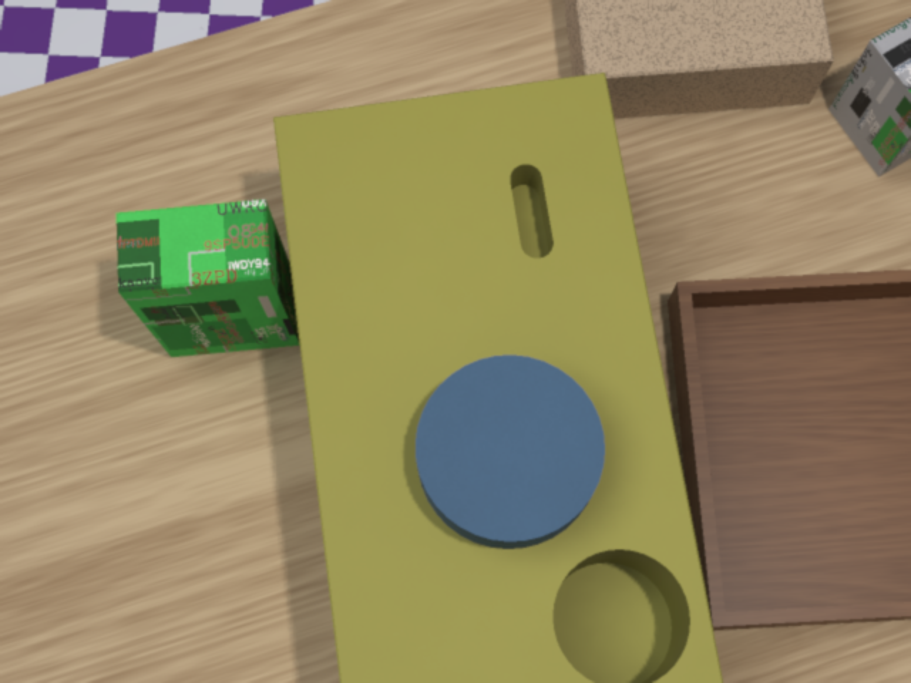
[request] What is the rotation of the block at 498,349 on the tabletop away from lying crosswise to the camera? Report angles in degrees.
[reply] roughly 82 degrees
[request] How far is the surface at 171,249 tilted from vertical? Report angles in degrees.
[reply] roughly 90 degrees
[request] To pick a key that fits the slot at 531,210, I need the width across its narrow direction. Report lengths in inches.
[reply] roughly 0.4 inches
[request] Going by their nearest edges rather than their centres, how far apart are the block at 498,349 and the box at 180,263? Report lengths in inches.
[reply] roughly 0.2 inches
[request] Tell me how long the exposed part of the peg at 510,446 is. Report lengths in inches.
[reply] roughly 0.7 inches
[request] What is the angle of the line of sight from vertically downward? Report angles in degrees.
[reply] roughly 16 degrees
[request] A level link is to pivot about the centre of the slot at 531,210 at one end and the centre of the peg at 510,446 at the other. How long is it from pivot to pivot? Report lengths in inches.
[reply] roughly 2.9 inches
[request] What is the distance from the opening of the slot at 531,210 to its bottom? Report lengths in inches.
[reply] roughly 0.6 inches
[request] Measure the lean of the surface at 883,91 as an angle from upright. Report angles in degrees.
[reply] roughly 0 degrees
